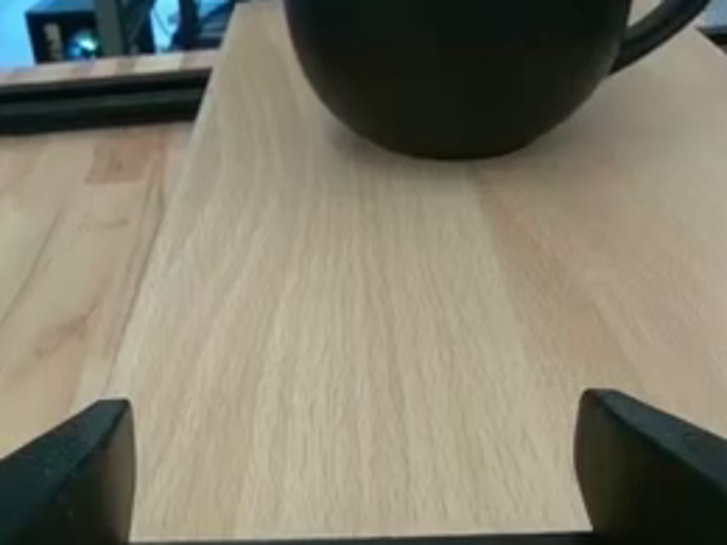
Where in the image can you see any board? (482, 269)
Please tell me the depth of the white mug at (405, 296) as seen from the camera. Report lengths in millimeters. No white mug in view, so I can't say.
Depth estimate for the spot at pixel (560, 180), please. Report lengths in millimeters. About 281 mm from the camera.
